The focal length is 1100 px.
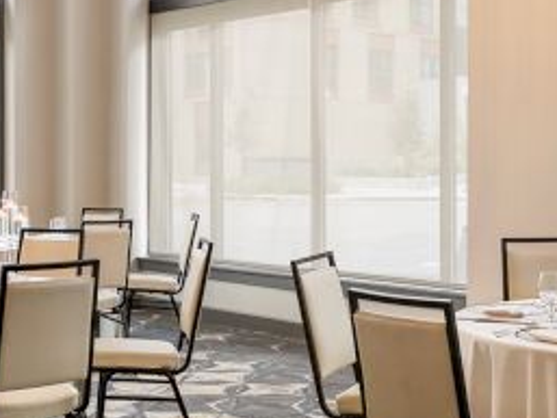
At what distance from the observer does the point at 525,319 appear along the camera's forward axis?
421cm

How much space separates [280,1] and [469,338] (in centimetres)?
630

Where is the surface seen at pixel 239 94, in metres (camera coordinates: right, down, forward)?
(-0.36, -1.08, 10.37)

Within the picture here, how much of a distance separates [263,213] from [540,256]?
472 centimetres

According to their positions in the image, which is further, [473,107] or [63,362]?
[473,107]

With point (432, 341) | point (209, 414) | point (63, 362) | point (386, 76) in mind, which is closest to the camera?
point (432, 341)

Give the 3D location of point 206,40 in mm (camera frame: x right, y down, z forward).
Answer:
(-689, -1649, 10745)

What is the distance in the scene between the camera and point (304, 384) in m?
7.40

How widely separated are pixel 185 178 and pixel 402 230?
2.99m

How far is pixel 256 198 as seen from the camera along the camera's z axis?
10180 millimetres

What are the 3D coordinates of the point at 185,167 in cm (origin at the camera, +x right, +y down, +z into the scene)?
(-92, -41, 1101)

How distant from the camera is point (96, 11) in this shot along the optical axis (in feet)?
37.3

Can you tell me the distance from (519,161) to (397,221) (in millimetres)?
2119

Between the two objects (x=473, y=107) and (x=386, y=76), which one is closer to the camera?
(x=473, y=107)

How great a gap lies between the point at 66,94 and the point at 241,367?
445cm

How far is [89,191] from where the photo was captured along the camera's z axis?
11.5 metres

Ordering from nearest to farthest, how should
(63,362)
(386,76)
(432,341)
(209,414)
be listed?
(432,341), (63,362), (209,414), (386,76)

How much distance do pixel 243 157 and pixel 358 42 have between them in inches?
71.8

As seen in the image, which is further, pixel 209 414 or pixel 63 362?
pixel 209 414

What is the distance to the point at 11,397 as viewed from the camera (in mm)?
4481

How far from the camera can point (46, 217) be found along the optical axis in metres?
11.5

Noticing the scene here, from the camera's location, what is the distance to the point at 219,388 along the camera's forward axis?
23.9 ft

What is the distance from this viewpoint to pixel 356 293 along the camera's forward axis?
3.47 meters
